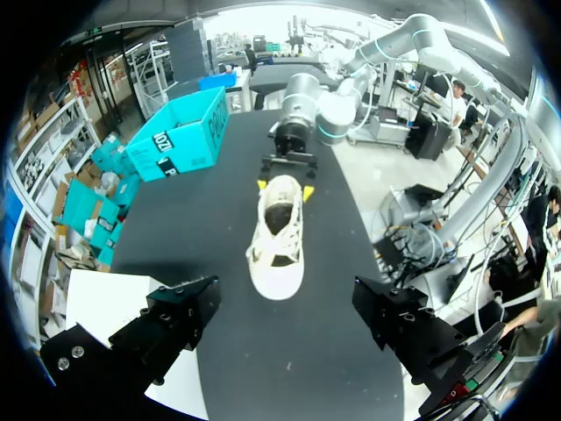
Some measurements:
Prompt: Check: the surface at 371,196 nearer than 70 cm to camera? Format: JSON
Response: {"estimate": false}

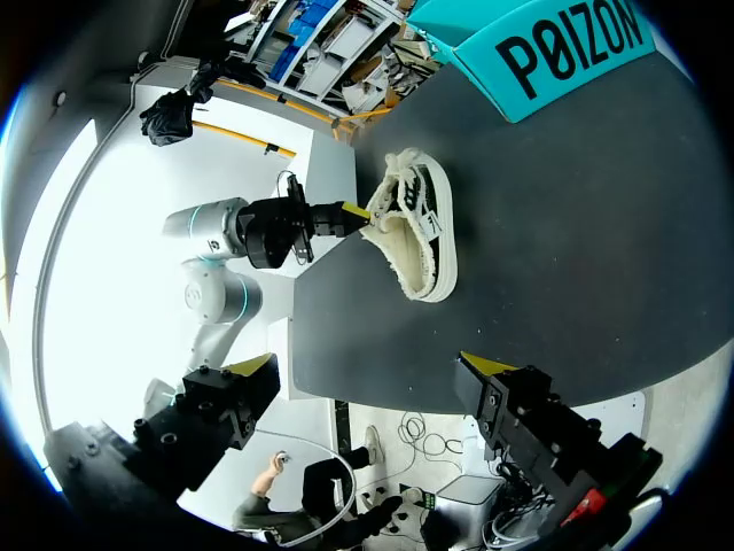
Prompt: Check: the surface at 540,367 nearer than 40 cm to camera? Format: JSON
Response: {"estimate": true}

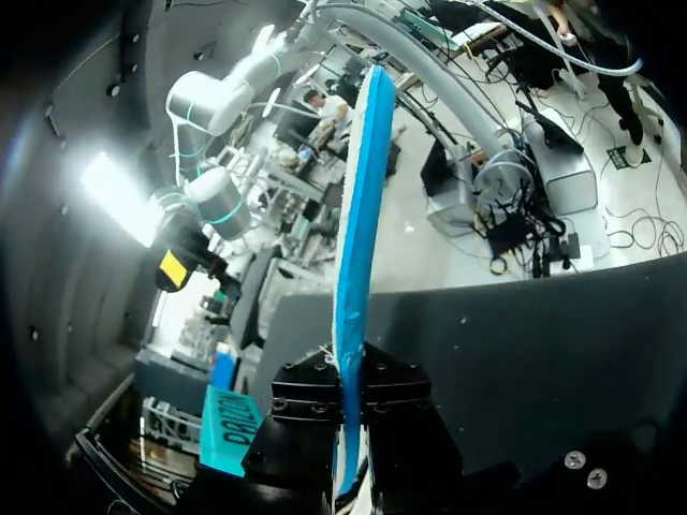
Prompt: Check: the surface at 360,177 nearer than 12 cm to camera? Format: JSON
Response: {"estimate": true}

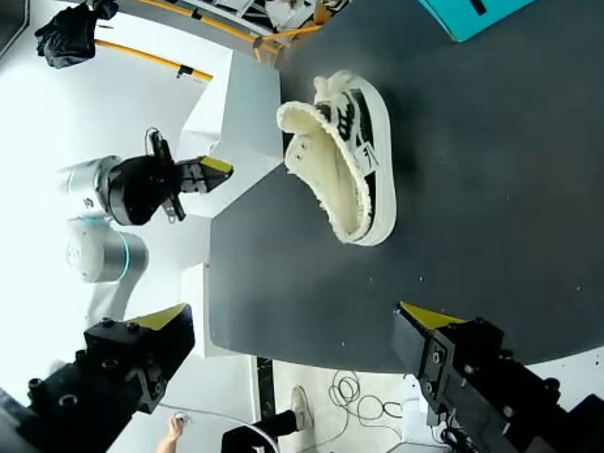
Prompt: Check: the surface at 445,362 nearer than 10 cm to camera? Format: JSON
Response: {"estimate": true}

